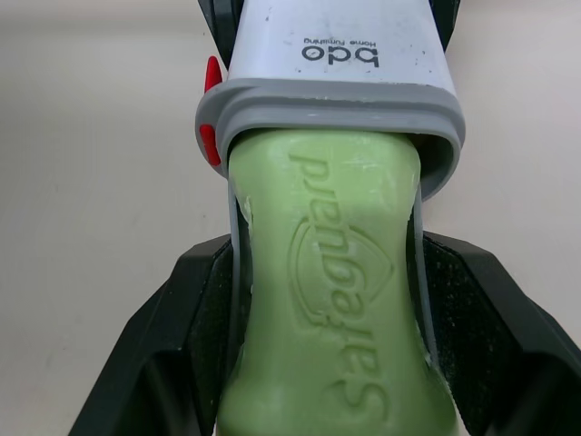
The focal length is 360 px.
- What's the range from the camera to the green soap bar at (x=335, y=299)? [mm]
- Close to 68 millimeters.
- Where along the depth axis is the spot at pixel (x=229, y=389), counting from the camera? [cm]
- That's 7.0 centimeters.
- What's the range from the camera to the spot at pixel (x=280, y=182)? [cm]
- Estimated at 7.5 centimeters.
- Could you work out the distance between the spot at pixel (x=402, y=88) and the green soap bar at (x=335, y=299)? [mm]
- Somewhere around 49 millimeters.
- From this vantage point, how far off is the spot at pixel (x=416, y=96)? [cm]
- It's roughly 7.9 centimeters from the lens.
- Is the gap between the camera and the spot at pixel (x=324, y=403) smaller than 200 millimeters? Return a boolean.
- True
